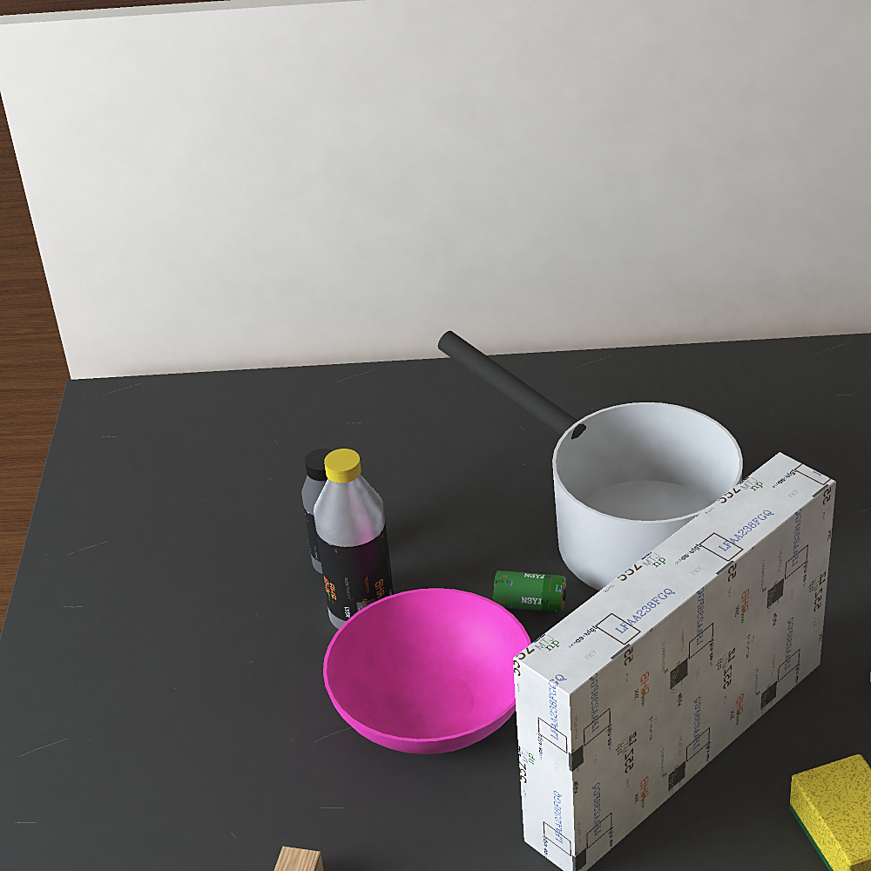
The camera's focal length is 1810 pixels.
> how far is the bowl @ (x=426, y=670) from the box @ (x=671, y=662) in real life
Round it. Say it as you would aloud.
Twenty-nine centimetres.
> how far is the pot @ (x=619, y=470) from the battery @ (x=530, y=590) in real life
Round it. Say it as you would aloud.
Nineteen centimetres.
> how far is the spot at pixel (x=250, y=760) from the spot at pixel (x=800, y=809) in real life
Round it. Say it as you would aloud.
Forty-five centimetres.
> how far is the spot at pixel (x=440, y=341) from the spot at pixel (x=199, y=238) in real life
Round it. Say it as you would aloud.
Thirty-two centimetres.
> how far is the spot at pixel (x=792, y=249) from the spot at pixel (x=696, y=711) in real life
Round it. Say it as you would aloud.
Sixty-six centimetres.
> Tell me the distance from the camera to the box @ (x=671, y=662). Round it. Say it as you would aloud.
One hundred thirty-five centimetres.
> Is the distance from the camera to the spot at pixel (x=663, y=345) greater than the distance to the battery @ (x=530, y=590)?
Yes.
